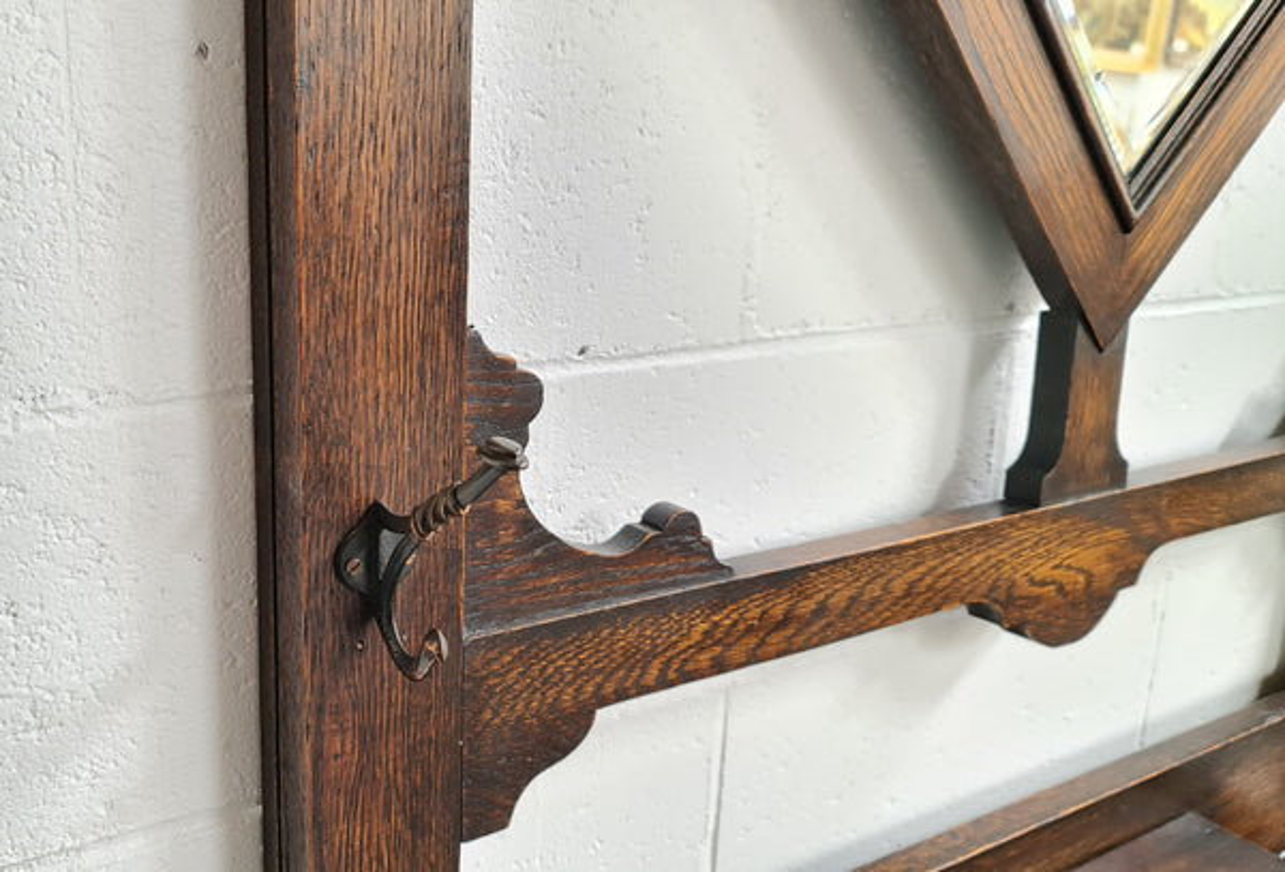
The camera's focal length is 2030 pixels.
**Question:** What distance is the vertical wooden post at (1069, 416) from the camera at in centimeters? Round it.
**Answer:** That's 96 centimetres.

**Question:** Please estimate the real-world length of the vertical wooden post at (1069, 416), taking its longest visible dimension. Report lengths in centimeters. Round it.
**Answer:** I make the vertical wooden post at (1069, 416) about 9 centimetres.

